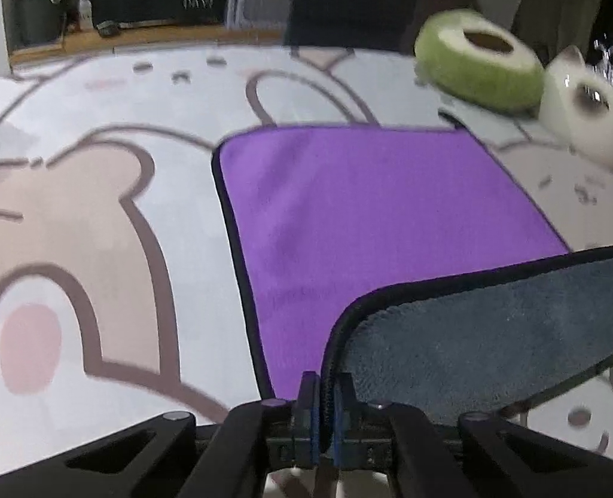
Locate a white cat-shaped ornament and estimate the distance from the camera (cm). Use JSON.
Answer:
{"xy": [597, 118], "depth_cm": 47.2}

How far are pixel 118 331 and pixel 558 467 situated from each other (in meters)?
0.235

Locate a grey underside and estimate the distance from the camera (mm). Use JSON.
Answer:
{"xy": [497, 327], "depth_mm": 192}

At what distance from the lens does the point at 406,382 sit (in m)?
0.178

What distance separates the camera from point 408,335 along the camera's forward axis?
17.8cm

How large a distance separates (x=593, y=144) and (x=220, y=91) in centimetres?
46.8

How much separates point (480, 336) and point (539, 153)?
39.1 centimetres

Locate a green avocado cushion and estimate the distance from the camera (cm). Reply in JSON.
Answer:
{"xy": [479, 67], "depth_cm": 48.3}

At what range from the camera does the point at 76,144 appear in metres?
0.356

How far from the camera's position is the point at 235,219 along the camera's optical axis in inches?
12.30

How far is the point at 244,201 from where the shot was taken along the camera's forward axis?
1.070 feet

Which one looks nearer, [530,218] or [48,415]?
[48,415]

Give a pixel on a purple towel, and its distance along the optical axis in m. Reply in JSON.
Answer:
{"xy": [377, 201], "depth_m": 0.352}

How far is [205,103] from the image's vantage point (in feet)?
1.398

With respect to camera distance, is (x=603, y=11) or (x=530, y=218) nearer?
(x=530, y=218)

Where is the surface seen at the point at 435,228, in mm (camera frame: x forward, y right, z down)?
(341, 101, -17)

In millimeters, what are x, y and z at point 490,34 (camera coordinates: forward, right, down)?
(511, 240, -291)

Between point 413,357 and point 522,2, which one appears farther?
point 522,2

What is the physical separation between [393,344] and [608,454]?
0.199m

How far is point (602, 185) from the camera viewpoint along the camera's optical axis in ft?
1.542

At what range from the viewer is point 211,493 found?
65mm
